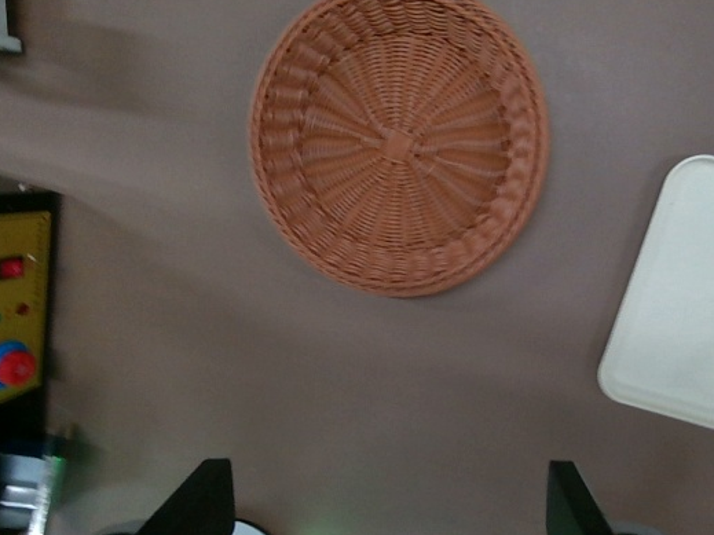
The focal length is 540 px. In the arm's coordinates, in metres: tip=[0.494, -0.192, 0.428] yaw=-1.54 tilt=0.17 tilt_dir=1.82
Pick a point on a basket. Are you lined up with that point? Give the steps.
Basket: pixel (399, 136)
Going straight down, the gripper lands at: (485, 267)
Error right in the image: about -0.088 m
Error up in the image: about 0.136 m
Image right, in the arm's axes = (cos(yaw), sin(yaw)) = (cos(-1.54), sin(-1.54)) = (0.031, -1.000)
Image up, in the arm's axes = (-sin(yaw), cos(yaw)) = (1.000, 0.031)
Move = error right * image right + error up * image up = -0.088 * (0.031, -1.000) + 0.136 * (1.000, 0.031) = (0.133, 0.092) m
Target = tip + move = (0.494, -0.192) + (0.133, 0.092) = (0.627, -0.100) m
Distance to move = sqrt(0.133^2 + 0.092^2) = 0.162 m
Lined up (within 0.02 m)? 0.162 >= 0.02, so no
